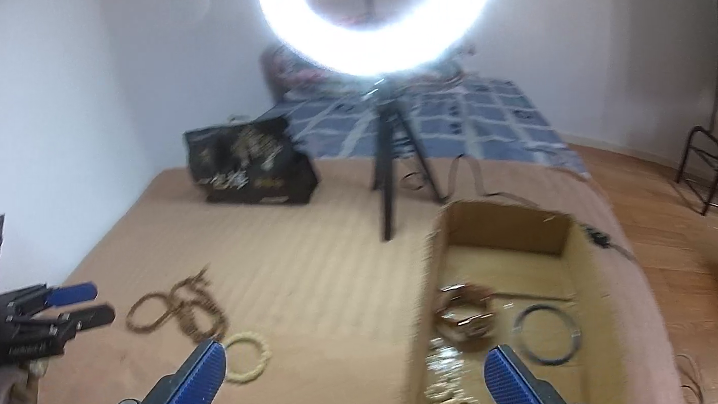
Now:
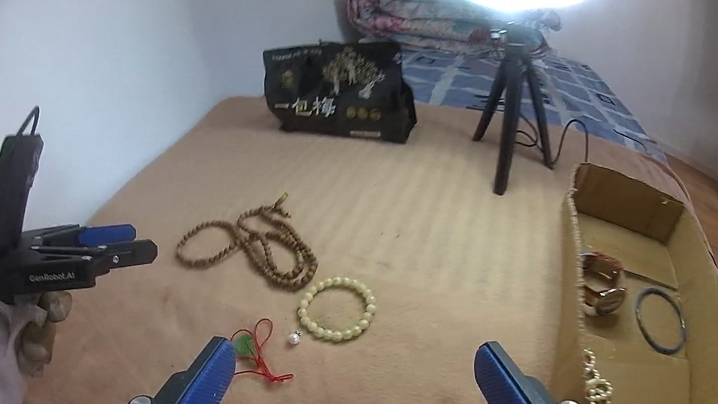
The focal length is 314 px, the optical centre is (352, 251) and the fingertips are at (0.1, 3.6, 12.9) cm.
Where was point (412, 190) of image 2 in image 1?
[307, 249]
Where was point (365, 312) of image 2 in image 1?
[261, 358]
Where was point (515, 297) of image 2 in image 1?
[386, 335]
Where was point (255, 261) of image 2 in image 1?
[184, 324]
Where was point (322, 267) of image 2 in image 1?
[232, 325]
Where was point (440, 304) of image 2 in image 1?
[320, 347]
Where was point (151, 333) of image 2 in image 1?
[114, 384]
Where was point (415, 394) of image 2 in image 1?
out of view
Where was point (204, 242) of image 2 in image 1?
[147, 311]
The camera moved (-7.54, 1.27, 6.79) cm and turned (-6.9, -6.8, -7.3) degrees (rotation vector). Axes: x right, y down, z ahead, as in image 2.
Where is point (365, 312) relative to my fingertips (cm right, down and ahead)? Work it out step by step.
Match in image 1: (261, 358)
Lens distortion: too large to triangulate
Estimated depth ≈ 24.1 cm
Right of the camera ≈ 1.1 cm
Down from the camera ≈ 4.8 cm
Offset = (right, down, depth) − fingertips = (1.1, 4.8, 24.1) − (0.1, 3.6, 12.9) = (1.0, 1.2, 11.2) cm
Between the fingers? no
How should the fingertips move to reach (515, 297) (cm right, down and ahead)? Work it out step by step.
Match in image 1: (386, 335)
Lens distortion: too large to triangulate
Estimated depth ≈ 23.4 cm
Right of the camera ≈ 13.6 cm
Down from the camera ≈ 3.9 cm
Offset = (right, down, depth) − fingertips = (13.6, 3.9, 23.4) − (0.1, 3.6, 12.9) = (13.5, 0.3, 10.5) cm
Between the fingers? no
